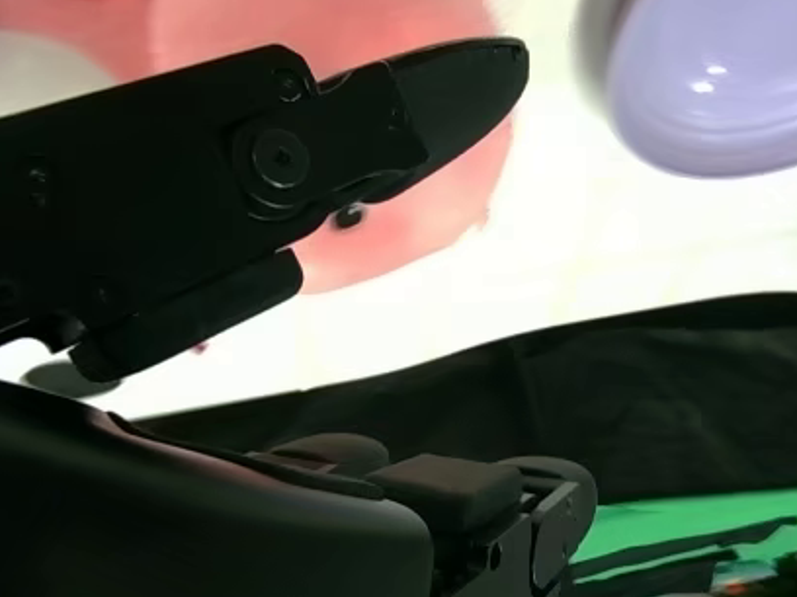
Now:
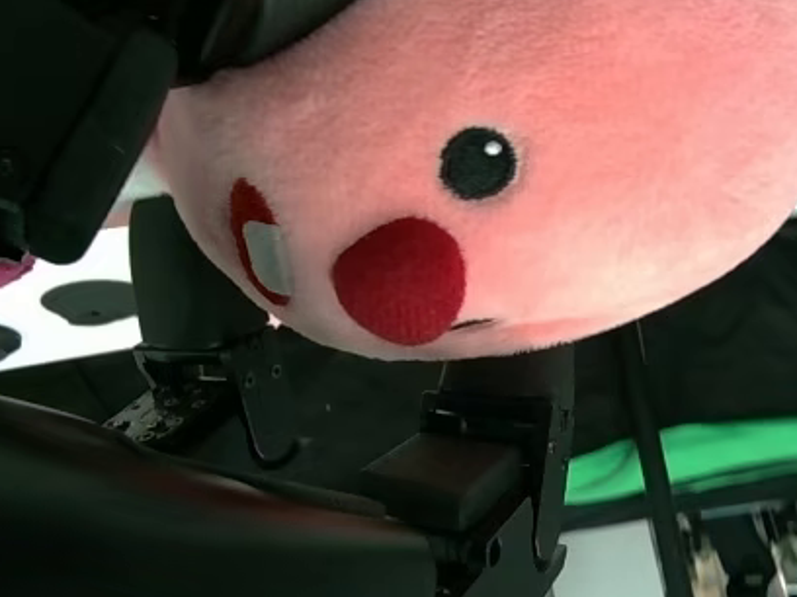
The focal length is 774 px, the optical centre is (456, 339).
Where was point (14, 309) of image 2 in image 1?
out of view
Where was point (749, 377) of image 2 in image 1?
[636, 461]
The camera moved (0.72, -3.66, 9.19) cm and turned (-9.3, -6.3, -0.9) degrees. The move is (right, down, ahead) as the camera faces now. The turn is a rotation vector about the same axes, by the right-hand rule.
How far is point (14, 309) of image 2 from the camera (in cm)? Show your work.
Same point in image 1: out of view, so can't triangulate
Depth by eye ≈ 40.3 cm
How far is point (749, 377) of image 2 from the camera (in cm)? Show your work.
Same point in image 1: (636, 461)
Lens distortion: small
Corrected for the turn = (636, 461) rotated by (9.3, 6.3, 0.9) degrees = (725, 340)
Disparity in y = 340 - 377 = -37 px
Pixels from centre = 340 - 339 = 1 px
Depth = (focal length * move down - pixels from centre * move ahead) / disparity = (774 * (-3.66) - 1 * 9.19) / (-37) = (-2832.84 - 9.19) / (-37) = -2842.03 / (-37) = 76.8 cm
